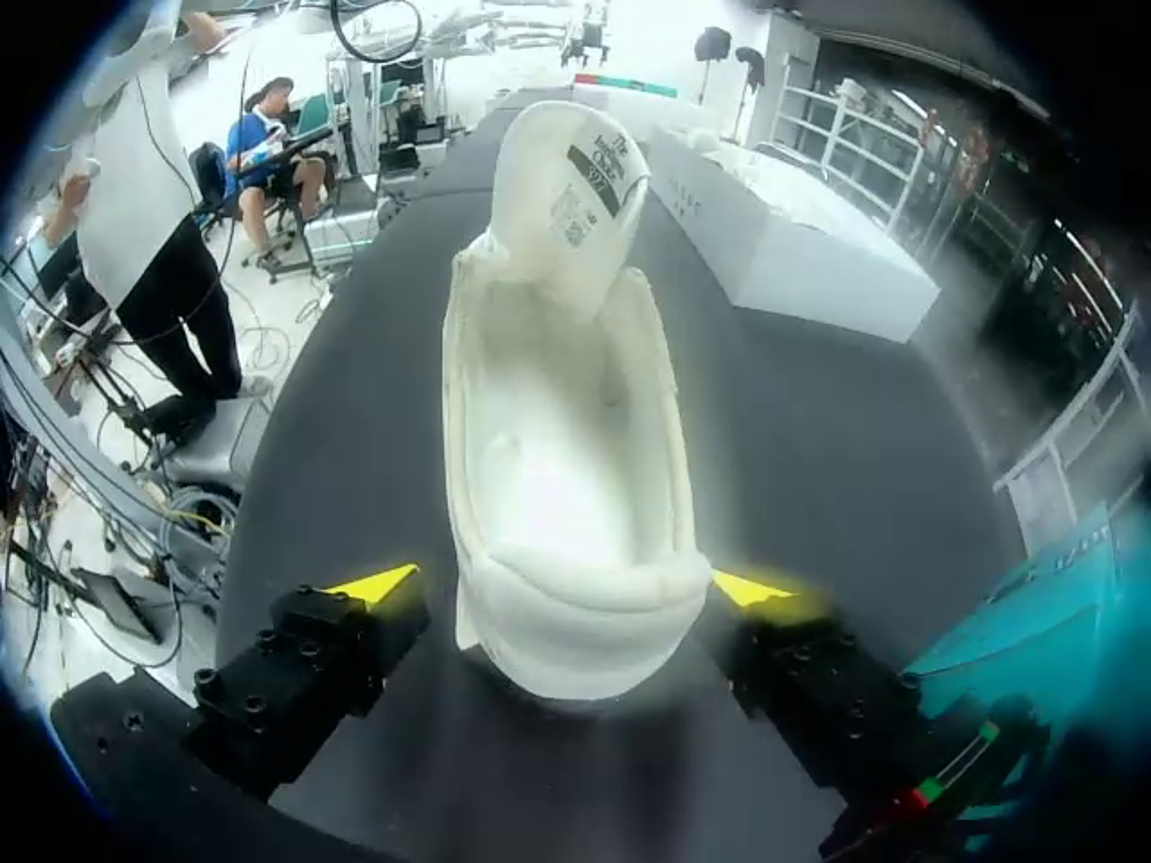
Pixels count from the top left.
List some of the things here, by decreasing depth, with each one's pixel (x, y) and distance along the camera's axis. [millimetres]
1. white shoe: [259, 385], 1134 mm
2. white box: [770, 232], 241 mm

